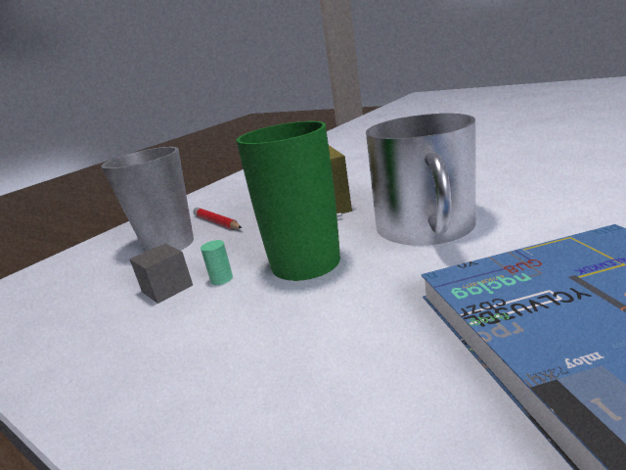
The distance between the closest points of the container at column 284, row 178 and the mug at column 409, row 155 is 3.9 cm.
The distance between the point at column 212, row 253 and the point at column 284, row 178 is 8.5 cm.
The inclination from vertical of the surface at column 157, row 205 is 7°.
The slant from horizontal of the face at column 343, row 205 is 90°.
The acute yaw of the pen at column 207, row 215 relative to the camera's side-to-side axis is 48°.
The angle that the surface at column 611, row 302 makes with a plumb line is 90°.
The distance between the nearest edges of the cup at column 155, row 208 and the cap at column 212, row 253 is 7.4 cm.
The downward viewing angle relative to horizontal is 24°.
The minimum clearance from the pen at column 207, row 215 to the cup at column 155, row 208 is 2.8 cm.
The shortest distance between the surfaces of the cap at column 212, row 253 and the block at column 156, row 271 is 1.4 cm.
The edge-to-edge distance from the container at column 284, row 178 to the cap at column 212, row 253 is 2.9 cm.
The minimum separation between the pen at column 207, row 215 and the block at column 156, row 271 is 8.6 cm.
